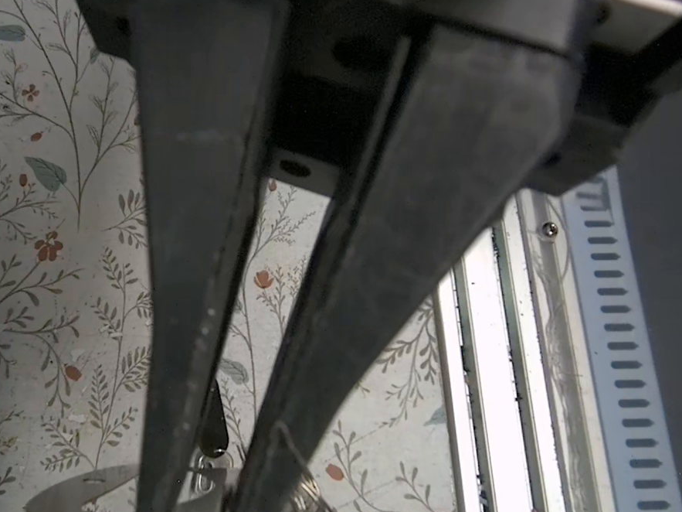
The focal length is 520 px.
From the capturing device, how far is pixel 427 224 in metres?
0.075

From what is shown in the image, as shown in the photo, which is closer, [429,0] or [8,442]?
[429,0]

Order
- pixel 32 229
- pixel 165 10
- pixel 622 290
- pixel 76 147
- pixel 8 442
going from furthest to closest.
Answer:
pixel 622 290 → pixel 76 147 → pixel 32 229 → pixel 8 442 → pixel 165 10

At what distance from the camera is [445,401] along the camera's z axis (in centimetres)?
34.2

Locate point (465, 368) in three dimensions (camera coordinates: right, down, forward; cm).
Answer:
(7.4, 6.8, 35.7)

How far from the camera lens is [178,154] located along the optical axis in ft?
0.234

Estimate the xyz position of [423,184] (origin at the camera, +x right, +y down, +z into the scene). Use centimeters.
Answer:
(1.0, -0.8, 7.4)

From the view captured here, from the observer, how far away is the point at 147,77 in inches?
2.75

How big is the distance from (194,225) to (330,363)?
0.027 meters

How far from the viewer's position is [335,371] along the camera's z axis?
0.077 m

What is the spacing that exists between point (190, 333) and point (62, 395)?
0.265m

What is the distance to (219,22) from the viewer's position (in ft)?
0.231

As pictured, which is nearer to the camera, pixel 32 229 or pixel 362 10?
pixel 362 10

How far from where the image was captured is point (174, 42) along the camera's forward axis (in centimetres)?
7.0

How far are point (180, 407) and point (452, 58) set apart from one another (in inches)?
2.34

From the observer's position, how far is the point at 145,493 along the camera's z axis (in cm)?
8.3

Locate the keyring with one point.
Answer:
(55,509)

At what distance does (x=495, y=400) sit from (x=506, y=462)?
35mm
